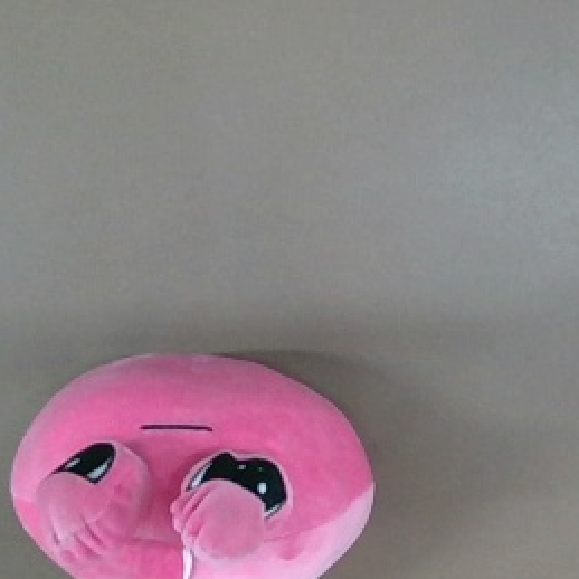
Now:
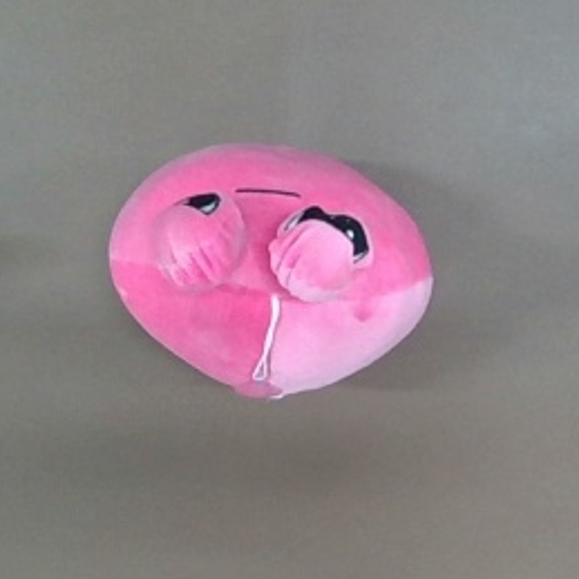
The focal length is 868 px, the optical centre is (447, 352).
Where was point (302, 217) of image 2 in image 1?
[207, 474]
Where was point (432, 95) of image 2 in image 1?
[367, 276]
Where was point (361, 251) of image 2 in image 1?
[276, 503]
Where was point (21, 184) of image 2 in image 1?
out of view
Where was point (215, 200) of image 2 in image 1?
[110, 455]
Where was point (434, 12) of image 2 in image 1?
[364, 190]
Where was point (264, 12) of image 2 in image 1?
[181, 198]
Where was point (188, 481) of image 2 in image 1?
out of view
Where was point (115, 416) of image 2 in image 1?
out of view
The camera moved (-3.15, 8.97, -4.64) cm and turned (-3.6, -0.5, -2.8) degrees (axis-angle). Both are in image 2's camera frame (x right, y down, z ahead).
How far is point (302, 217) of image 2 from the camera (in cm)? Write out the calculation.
In image 1: (207, 474)
Lens distortion: small
With the camera's turn undone = (207, 474) rotated by (3.6, 0.5, 2.8) degrees = (212, 407)
Parallax in y = 407 - 217 = 190 px
Pixels from centre = 407 - 352 = 55 px
Depth = (focal length * move down - pixels from centre * move ahead) / parallax = (868 * 8.97 - 55 * (-4.64)) / 190 = (7785.96 - (-255.2)) / 190 = 8041.16 / 190 = 42.3 cm
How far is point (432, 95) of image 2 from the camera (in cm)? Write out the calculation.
In image 1: (367, 276)
Lens distortion: small
With the camera's turn undone = (367, 276) rotated by (3.6, 0.5, 2.8) degrees = (379, 217)
Parallax in y = 217 - 95 = 122 px
Pixels from centre = 217 - 352 = -135 px
Depth = (focal length * move down - pixels from centre * move ahead) / parallax = (868 * 8.97 - (-135) * (-4.64)) / 122 = (7785.96 - 626.4) / 122 = 7159.56 / 122 = 58.7 cm
